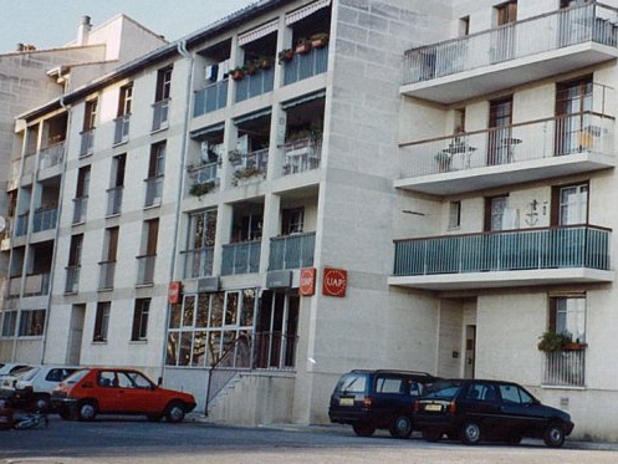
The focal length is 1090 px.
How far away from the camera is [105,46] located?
5210 centimetres

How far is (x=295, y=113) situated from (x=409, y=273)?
674 cm

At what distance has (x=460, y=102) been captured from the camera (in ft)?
101

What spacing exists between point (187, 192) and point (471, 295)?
10888mm

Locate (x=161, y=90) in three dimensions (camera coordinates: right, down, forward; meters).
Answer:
(-5.23, -5.03, 39.03)

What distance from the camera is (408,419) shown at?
2338cm

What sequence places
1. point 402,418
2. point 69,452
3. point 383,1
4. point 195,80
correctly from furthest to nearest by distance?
point 195,80
point 383,1
point 402,418
point 69,452

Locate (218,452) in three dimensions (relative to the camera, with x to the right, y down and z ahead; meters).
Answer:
(-1.34, 3.26, 16.40)

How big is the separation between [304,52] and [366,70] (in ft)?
6.97

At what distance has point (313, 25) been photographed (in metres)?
32.6

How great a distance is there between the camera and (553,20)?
87.4 feet

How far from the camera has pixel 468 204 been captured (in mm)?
29950

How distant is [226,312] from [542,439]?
12.2 m

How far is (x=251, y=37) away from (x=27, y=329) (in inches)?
710

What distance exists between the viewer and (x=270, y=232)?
3119 cm

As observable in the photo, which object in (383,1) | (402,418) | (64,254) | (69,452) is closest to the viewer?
(69,452)

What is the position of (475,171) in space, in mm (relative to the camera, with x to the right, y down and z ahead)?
(4254, -1556, 27680)

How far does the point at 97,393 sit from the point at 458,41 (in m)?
13.2

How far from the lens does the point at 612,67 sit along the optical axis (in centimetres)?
2571

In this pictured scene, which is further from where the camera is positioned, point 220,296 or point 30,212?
point 30,212

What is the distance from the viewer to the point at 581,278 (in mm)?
24553

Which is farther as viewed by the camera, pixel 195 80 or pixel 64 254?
pixel 64 254

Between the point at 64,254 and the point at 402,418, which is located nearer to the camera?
the point at 402,418
